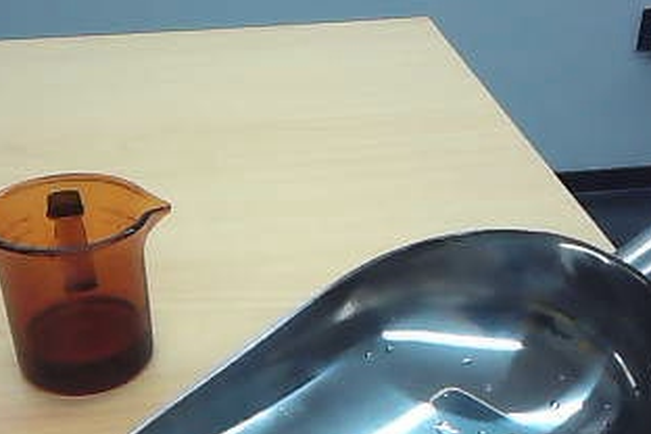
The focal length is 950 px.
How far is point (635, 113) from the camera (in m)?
2.020
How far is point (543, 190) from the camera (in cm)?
46.6
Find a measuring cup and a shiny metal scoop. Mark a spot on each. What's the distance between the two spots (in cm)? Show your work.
Measuring cup: at (80, 311), depth ≈ 31.9 cm
Shiny metal scoop: at (478, 384), depth ≈ 30.6 cm
Gap in the image plane ≈ 13.4 cm
Depth gap = 31.9 − 30.6 = 1.3 cm
Total distance = √(gap in the image plane² + depth gap²) = √(13.4² + 1.3²) = 13.5 cm
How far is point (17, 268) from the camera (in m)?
0.308
